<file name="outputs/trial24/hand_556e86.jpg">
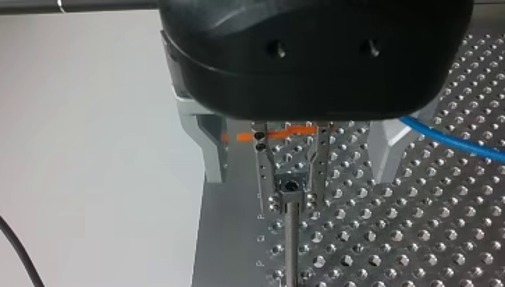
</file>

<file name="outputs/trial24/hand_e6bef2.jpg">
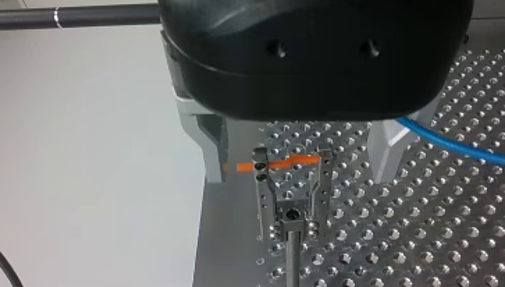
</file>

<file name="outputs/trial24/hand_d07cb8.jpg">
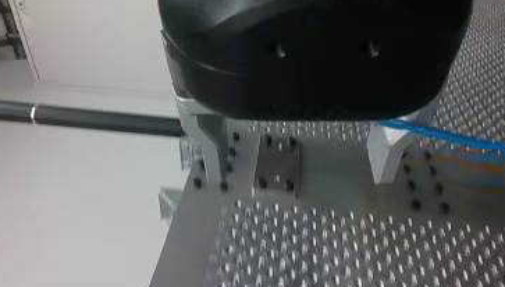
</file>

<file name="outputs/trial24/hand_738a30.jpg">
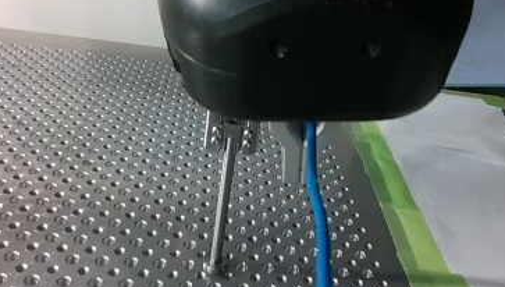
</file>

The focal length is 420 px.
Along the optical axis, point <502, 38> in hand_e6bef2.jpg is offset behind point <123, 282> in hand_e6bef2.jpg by 16.5 cm.
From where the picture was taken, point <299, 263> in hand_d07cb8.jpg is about 38.9 cm away.
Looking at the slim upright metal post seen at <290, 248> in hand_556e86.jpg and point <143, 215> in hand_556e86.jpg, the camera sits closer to the slim upright metal post seen at <290, 248> in hand_556e86.jpg.
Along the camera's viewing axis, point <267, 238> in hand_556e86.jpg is 32.2 cm out.
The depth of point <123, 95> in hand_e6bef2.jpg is 49.3 cm.
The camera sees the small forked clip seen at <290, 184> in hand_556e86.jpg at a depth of 20.7 cm.
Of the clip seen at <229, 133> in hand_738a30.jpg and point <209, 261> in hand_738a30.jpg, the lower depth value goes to the clip seen at <229, 133> in hand_738a30.jpg.
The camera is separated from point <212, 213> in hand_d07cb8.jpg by 43.7 cm.
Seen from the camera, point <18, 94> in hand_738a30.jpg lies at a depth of 49.6 cm.
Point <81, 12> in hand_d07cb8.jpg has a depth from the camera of 168.2 cm.
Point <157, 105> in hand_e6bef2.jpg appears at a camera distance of 47.4 cm.
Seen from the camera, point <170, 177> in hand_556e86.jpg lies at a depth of 38.1 cm.
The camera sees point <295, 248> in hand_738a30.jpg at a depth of 34.2 cm.
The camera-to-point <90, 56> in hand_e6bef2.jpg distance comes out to 56.1 cm.
